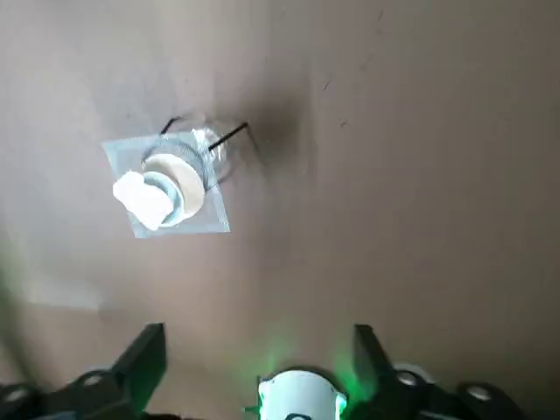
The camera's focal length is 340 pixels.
As seen in the photo, which lies farther from the camera: the round white crucible at (179, 179) or the surface at (16, 141)?
Answer:
The surface at (16, 141).
As seen in the photo, which lies farther from the camera: the surface at (493, 181) or the modeling clay sample at (141, 197)?
Answer:
The surface at (493, 181).
As seen in the photo, which lies farther from the camera: the small square silvery plate at (206, 220) or the surface at (64, 271)?
Answer:
The surface at (64, 271).
As seen in the photo, which lies farther from the camera: the surface at (495, 353) or the surface at (270, 100)?
Answer:
The surface at (495, 353).
The surface at (542, 327) — depth? Round it.
Answer:
~0.57 metres.
How far does the surface at (368, 237) lie from the point of view of this shot? Round it.
Answer:
~0.54 metres.
How far off is the modeling clay sample at (141, 197) from the small square silvery plate at (206, 220)? Round it.
Answer:
~0.08 metres.
